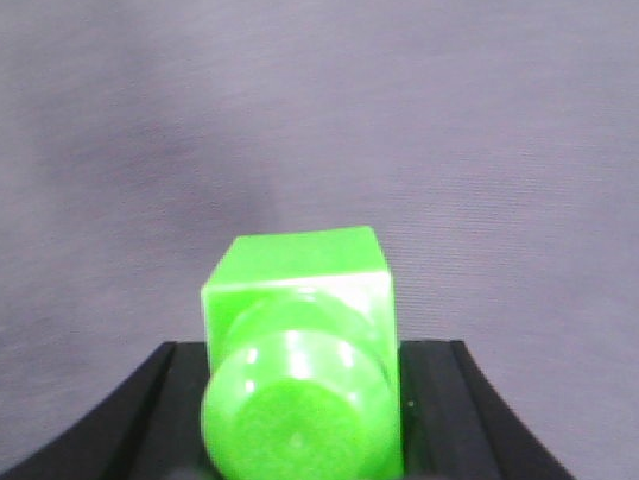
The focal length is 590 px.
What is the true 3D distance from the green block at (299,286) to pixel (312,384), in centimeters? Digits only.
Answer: 1.7
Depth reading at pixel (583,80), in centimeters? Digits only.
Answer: 23.5
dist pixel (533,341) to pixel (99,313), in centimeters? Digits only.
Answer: 17.2
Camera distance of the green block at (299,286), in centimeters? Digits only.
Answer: 9.8
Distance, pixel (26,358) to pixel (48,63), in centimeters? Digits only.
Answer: 11.7
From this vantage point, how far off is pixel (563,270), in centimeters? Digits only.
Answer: 23.7
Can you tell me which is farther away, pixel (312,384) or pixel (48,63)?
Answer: pixel (48,63)
